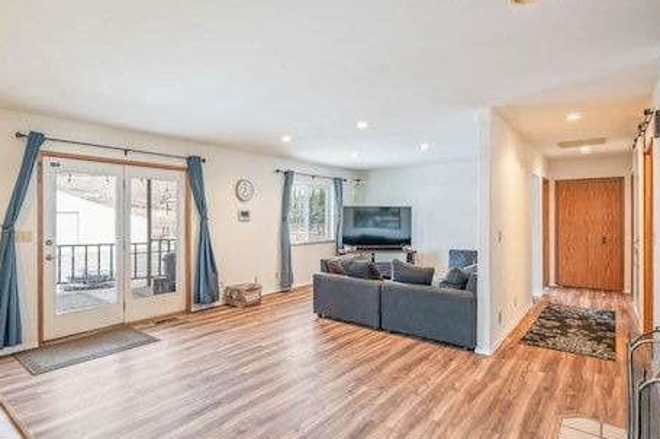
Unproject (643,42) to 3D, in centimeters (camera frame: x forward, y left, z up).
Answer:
(270, -186, 106)

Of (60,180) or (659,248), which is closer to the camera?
(659,248)

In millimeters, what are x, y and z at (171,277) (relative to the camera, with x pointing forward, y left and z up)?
(5285, 2124, -775)

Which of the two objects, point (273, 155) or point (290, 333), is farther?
point (273, 155)

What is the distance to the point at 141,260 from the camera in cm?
489

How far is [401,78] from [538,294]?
5.28 metres

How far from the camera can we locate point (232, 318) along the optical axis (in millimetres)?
5223

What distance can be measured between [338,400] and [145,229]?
128 inches

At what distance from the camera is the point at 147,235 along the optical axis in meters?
4.94

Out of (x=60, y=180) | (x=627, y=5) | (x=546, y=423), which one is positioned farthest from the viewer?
(x=60, y=180)

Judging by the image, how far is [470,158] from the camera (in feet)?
24.8

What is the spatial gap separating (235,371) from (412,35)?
288 centimetres

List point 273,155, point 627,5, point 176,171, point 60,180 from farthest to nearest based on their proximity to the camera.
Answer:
point 273,155 → point 176,171 → point 60,180 → point 627,5

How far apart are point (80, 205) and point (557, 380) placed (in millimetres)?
4877

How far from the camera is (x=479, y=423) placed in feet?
9.11

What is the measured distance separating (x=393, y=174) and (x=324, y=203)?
1620 mm

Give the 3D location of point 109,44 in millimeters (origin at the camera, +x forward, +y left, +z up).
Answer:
(2377, 1352, 1072)

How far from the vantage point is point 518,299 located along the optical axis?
5452mm

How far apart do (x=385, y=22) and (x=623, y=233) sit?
7090 millimetres

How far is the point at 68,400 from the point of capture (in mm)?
2808

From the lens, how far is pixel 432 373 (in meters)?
3.60

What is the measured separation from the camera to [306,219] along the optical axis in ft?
26.0
